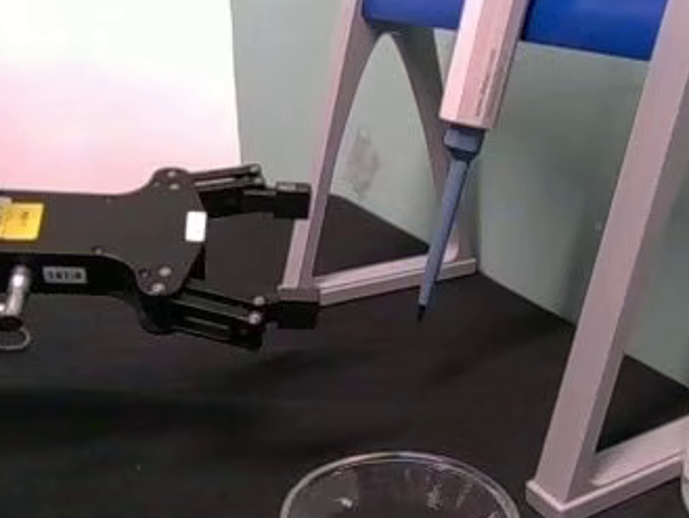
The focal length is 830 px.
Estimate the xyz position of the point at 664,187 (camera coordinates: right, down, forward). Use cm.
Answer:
(13.1, -2.9, 33.3)

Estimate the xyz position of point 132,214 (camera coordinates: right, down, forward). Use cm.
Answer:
(-9.5, -1.9, 37.9)

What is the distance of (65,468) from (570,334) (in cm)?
33.4

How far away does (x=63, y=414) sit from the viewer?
47.1cm

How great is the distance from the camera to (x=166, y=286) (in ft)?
1.145

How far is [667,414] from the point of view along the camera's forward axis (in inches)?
18.05

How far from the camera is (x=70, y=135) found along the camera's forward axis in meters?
1.061

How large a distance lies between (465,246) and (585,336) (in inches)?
12.24

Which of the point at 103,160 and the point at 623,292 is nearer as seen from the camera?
the point at 623,292

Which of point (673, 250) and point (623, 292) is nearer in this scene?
point (623, 292)

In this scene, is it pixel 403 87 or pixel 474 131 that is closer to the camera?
pixel 474 131

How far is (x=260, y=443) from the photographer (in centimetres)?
43.8

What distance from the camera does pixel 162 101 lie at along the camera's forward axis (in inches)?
42.95

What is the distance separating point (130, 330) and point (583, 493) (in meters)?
0.333

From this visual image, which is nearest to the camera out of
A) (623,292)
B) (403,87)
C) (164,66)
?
(623,292)

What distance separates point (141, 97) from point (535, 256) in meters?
0.650

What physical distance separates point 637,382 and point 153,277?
30.4 cm

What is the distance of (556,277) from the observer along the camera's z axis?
592 mm

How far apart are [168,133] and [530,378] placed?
0.738m

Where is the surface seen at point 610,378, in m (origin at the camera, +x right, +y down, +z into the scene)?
(0.117, 0.053, 0.354)

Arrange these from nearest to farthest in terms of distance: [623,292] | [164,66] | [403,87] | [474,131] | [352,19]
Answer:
[623,292]
[474,131]
[352,19]
[403,87]
[164,66]

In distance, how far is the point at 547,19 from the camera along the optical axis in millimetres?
399

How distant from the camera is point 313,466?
0.419 m
